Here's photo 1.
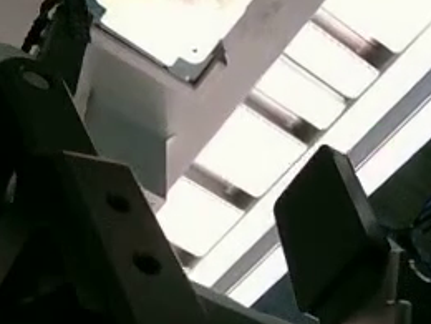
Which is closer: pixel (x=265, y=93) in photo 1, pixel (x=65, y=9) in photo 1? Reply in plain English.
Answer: Pixel (x=65, y=9) in photo 1 sits closer.
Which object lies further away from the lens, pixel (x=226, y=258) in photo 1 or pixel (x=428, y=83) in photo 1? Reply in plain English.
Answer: Pixel (x=226, y=258) in photo 1 is farther.
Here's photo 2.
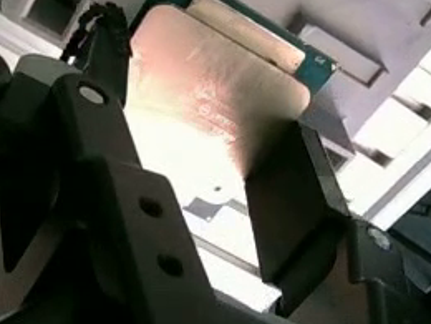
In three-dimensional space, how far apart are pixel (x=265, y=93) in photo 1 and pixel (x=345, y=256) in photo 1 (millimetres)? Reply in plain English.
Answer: Around 127 millimetres, point to point.
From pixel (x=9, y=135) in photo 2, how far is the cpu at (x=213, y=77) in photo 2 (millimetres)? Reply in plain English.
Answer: They're about 56 millimetres apart.
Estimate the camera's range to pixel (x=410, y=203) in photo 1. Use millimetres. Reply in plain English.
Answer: 1349 millimetres.
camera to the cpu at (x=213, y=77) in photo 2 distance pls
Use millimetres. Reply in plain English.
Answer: I'd say 148 millimetres.
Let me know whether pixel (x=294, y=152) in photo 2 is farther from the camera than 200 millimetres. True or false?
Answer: false
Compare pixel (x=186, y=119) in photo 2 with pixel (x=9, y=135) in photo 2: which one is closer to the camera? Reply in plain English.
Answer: Pixel (x=9, y=135) in photo 2, I think.
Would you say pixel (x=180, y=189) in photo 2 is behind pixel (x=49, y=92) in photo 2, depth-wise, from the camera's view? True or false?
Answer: true
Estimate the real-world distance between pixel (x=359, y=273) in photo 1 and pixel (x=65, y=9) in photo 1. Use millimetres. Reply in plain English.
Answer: roughly 85 millimetres
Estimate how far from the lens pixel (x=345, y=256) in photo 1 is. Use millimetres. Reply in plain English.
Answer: Looks like 132 millimetres.
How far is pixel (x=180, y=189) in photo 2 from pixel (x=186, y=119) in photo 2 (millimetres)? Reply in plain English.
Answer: About 20 millimetres apart.
